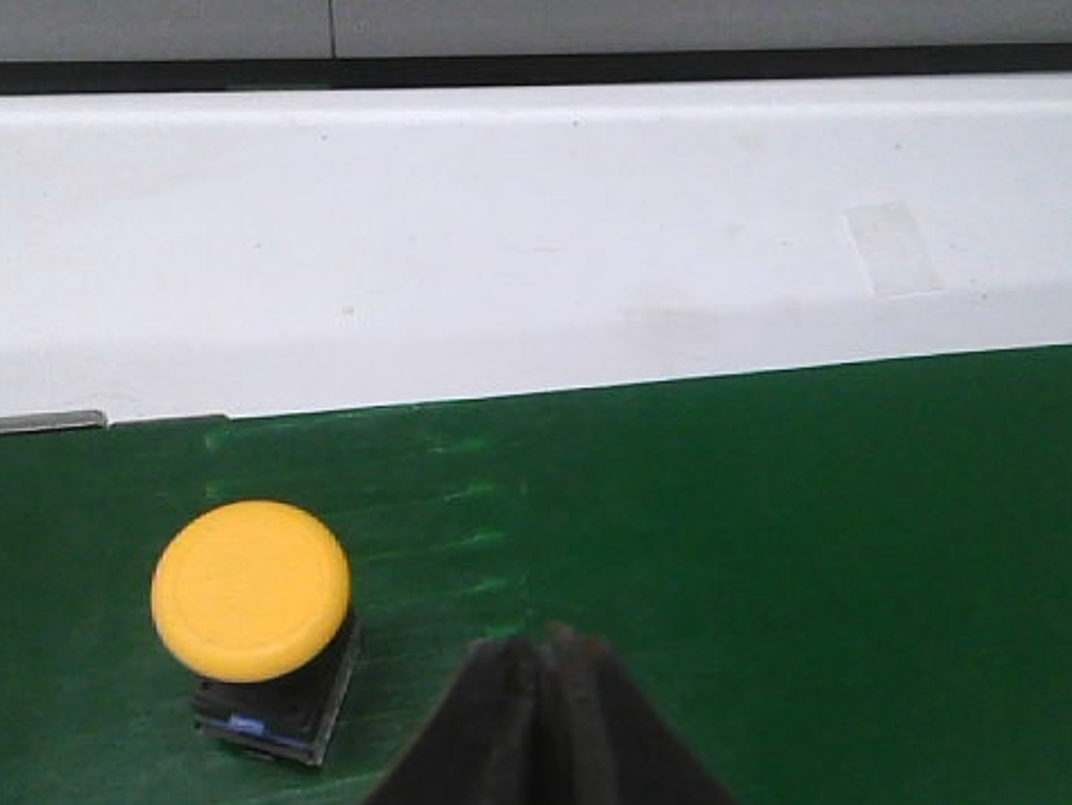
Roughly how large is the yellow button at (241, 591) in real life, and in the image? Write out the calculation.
Real size ≈ 3.9 cm
Edge pixels: (152, 591), (350, 591)
Size in pixels = 350 − 152 = 198 px
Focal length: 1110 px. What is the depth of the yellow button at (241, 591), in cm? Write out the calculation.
Depth = focal length × real size ÷ size in pixels = 1110 × 3.9 ÷ 198 = 21.9 cm
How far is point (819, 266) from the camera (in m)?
0.461
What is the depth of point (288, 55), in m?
0.478
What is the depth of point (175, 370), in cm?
40.7
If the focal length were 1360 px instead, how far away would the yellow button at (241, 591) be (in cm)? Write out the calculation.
Depth = focal length × real size ÷ size in pixels = 1360 × 3.9 ÷ 198 = 26.8 cm
